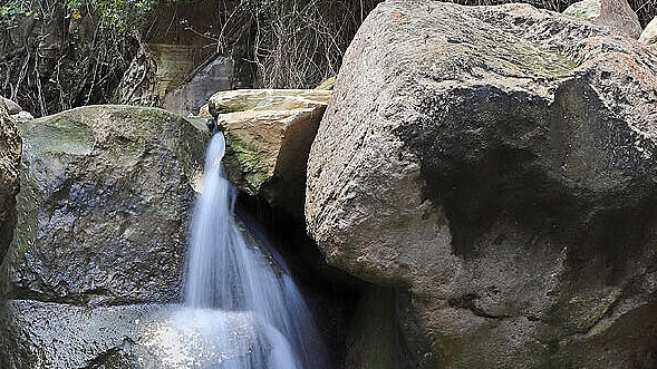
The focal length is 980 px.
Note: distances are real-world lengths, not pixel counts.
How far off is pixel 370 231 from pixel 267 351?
1.44m

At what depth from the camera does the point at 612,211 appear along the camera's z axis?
185 inches

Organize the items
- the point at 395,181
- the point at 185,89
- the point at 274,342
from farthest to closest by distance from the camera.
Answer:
the point at 185,89
the point at 274,342
the point at 395,181

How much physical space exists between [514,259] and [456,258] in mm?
298

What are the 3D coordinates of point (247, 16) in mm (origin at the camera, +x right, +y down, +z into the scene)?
(-897, -1808, 10817)

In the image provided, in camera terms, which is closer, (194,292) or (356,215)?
(356,215)

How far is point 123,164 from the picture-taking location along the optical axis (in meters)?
5.91

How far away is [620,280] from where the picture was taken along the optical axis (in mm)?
4838

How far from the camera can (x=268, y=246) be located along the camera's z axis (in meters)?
6.17

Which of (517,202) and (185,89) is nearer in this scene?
(517,202)

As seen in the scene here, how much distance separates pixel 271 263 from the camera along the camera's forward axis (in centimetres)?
608

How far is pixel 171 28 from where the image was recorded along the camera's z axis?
11.0 m

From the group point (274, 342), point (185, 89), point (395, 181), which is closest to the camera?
point (395, 181)

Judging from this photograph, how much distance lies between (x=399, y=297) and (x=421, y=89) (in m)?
1.07

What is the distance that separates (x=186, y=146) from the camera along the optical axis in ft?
20.4

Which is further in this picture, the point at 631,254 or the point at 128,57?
the point at 128,57

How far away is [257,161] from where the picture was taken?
228 inches

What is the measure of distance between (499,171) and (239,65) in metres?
6.70

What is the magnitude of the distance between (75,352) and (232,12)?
624 cm

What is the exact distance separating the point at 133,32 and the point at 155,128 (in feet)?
17.7

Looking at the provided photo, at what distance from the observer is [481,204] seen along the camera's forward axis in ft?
15.1

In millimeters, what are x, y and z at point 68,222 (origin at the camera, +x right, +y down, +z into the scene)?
(-1535, 219, 5686)

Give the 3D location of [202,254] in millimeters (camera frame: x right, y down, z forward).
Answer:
(-768, 426, 5920)
